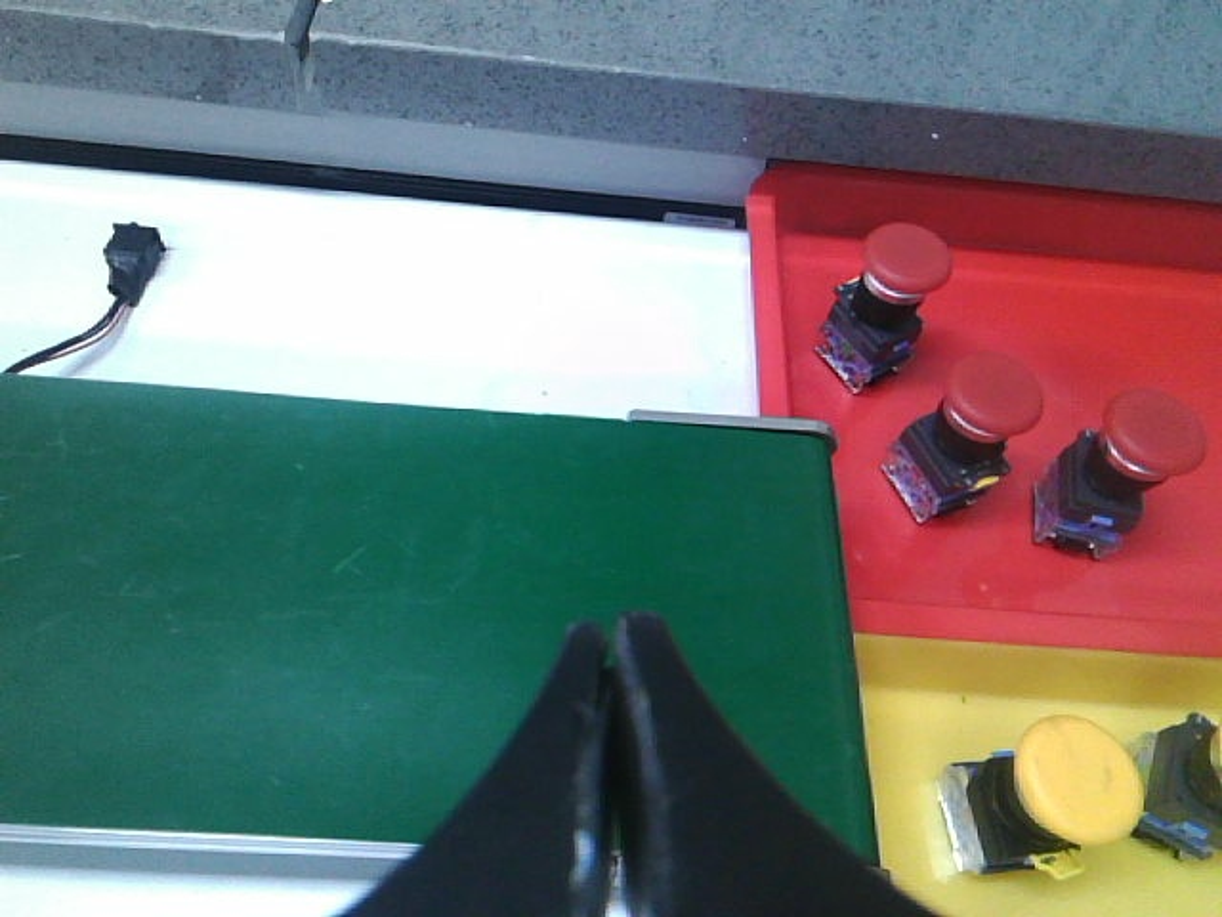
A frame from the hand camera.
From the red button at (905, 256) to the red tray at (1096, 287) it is 17.1 cm.
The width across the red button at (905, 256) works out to 3.4 cm.
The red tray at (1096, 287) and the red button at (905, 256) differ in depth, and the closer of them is the red button.
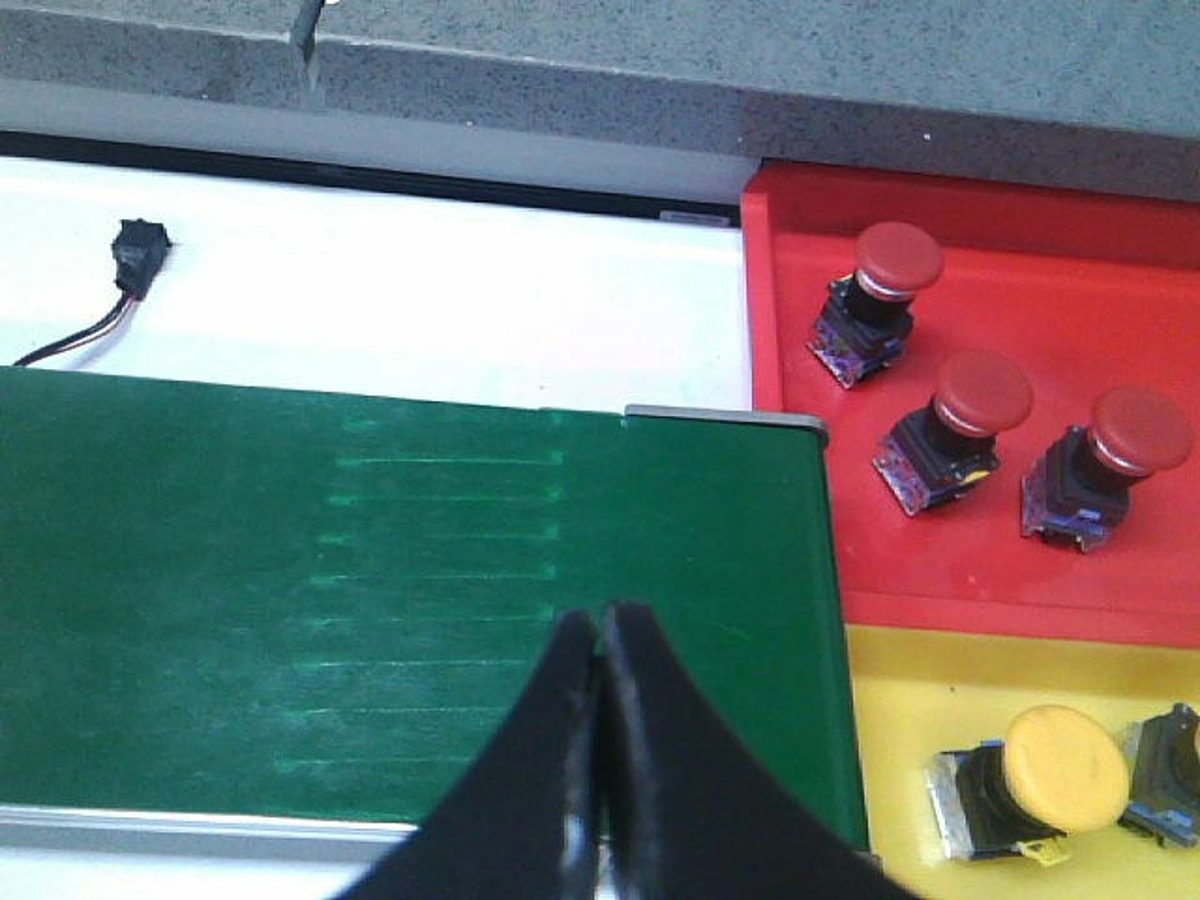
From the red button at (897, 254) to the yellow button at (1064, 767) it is 21.0 cm.
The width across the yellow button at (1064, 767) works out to 3.8 cm.
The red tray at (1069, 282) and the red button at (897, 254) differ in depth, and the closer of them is the red button.
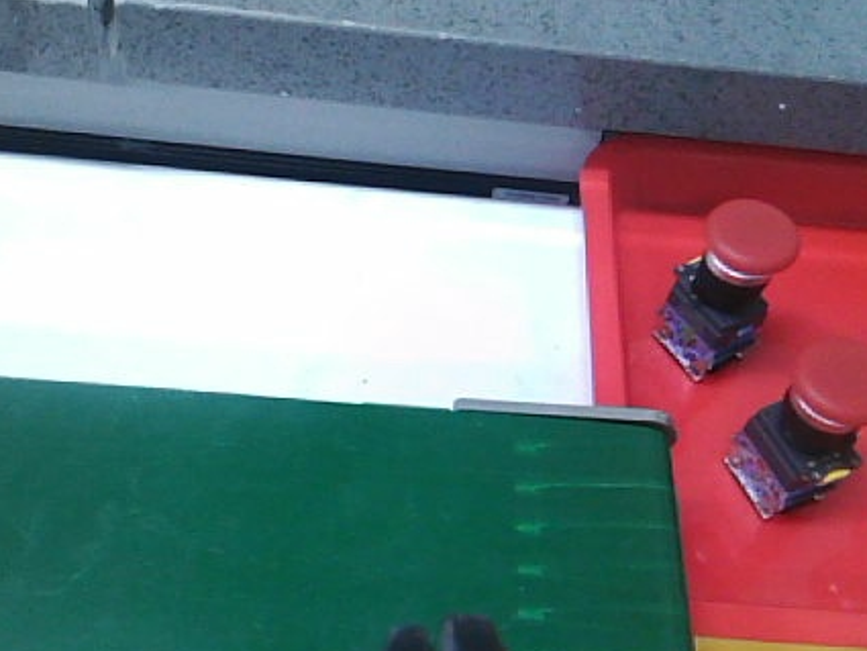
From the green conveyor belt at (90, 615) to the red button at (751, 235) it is 27.8 cm.
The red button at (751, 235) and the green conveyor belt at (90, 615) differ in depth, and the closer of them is the green conveyor belt.
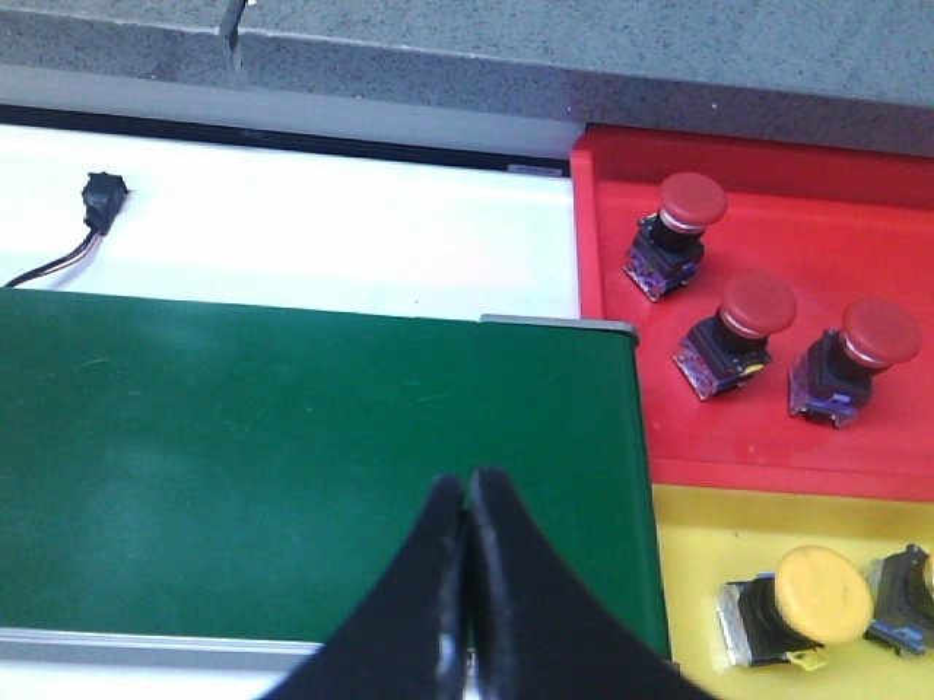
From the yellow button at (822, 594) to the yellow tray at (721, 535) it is 8.9 cm.
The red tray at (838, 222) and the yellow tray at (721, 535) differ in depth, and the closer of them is the yellow tray.
